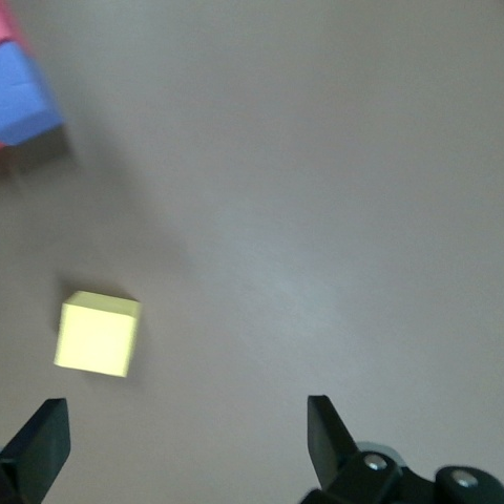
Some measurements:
**Left or right of the gripper: the light blue block at <1, 86>?**
left

**How far must the fingertips go to be at the yellow block at <98, 326>?**
9.1 inches from the fingertips.

**quick one: wrist camera frame, up or down for the fingers to point at the light blue block at <1, 86>**
Up.

**Advance the TCP 20 inches along its approach direction: would it remain short of the light blue block at <1, 86>?**
No.

